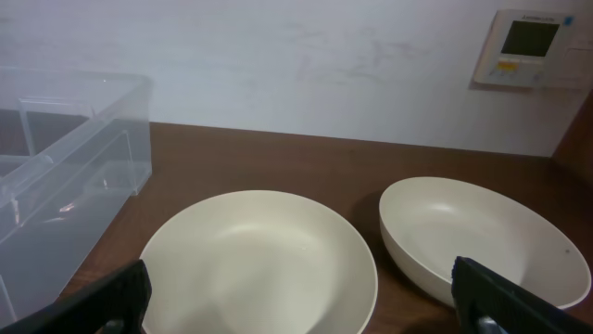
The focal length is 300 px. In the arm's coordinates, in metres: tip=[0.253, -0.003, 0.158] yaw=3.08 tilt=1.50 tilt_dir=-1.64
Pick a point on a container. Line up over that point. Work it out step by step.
Container: pixel (75, 135)
Going straight down, the gripper lands: below the picture
Offset right in the picture: about -0.177 m
Offset up in the picture: about 0.157 m
Picture right, in the arm's axes = (cos(yaw), sin(yaw)) = (cos(3.08), sin(3.08)) = (-0.998, 0.062)
Picture up, in the arm's axes = (-sin(yaw), cos(yaw)) = (-0.062, -0.998)
Move = offset right * picture right + offset up * picture up = -0.177 * (-0.998, 0.062) + 0.157 * (-0.062, -0.998) = (0.167, -0.168) m
Goal = tip + move = (0.253, -0.003) + (0.167, -0.168) = (0.420, -0.171) m
Distance to move = sqrt(0.167^2 + (-0.168)^2) = 0.237 m
Lined up before the move (within 0.02 m)? 0.237 >= 0.02, so no
